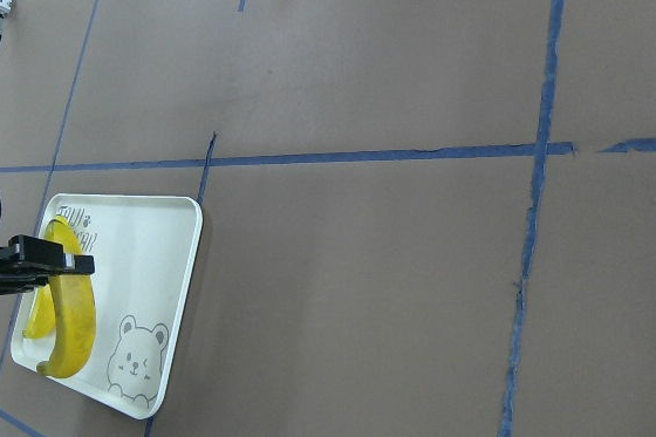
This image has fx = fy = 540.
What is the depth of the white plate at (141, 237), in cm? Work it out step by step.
Actual size ≈ 26.8 cm
Opposite edges: (84, 392), (128, 195)
Size in the image = √((128 - 84)² + (392 - 195)²) = 202 px
Depth = focal length × actual size / size in the image = 540 × 26.8 / 202 = 71.6 cm
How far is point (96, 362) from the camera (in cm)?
71.4
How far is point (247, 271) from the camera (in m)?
0.591
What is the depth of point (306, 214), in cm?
55.8
